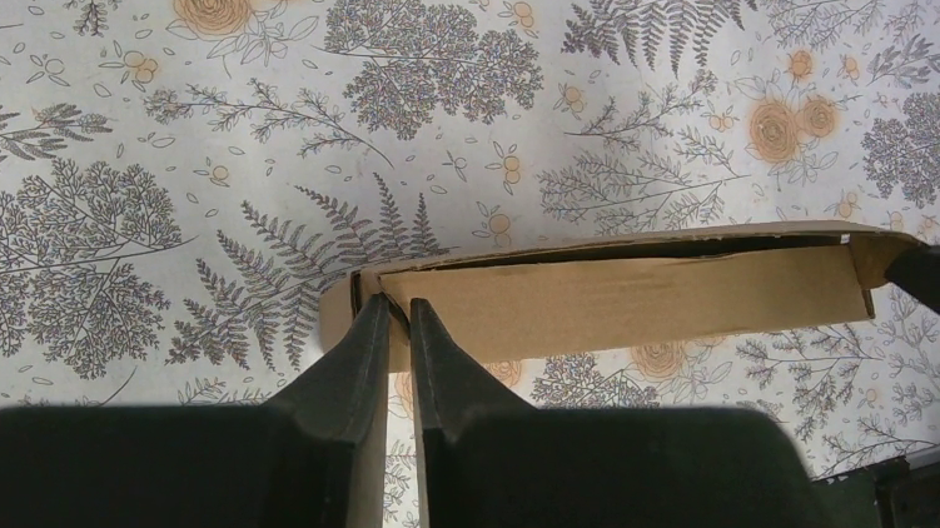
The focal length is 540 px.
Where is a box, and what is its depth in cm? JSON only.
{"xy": [653, 287], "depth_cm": 18.2}
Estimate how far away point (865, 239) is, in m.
0.195
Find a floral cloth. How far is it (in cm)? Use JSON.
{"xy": [204, 120], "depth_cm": 28.0}
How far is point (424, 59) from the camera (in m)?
0.310
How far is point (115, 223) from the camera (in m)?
0.267
